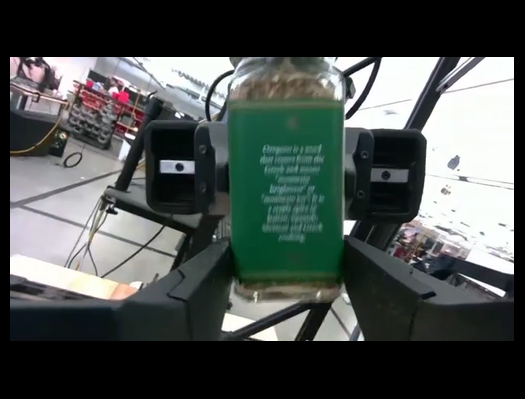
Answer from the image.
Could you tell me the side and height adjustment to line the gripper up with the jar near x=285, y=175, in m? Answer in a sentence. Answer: You point straight at the jar near x=285, y=175 after moving 0.002 meters left and 0.032 meters up.
